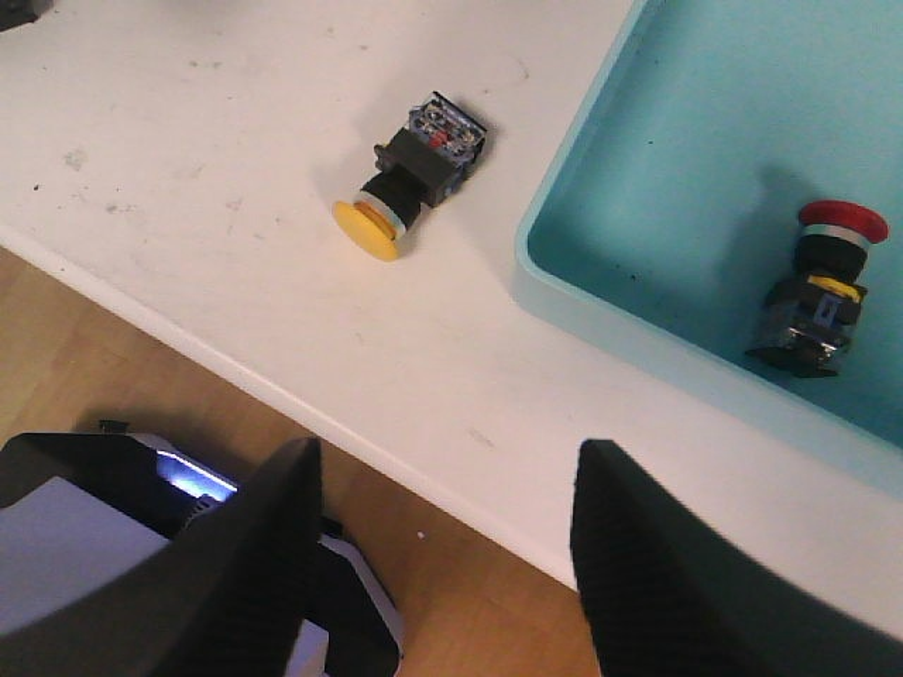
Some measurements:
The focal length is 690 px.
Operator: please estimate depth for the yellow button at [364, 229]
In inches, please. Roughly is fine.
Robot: 12 in, roughly.
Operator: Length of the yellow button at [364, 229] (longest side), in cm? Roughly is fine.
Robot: I'd put the yellow button at [364, 229] at 4 cm.
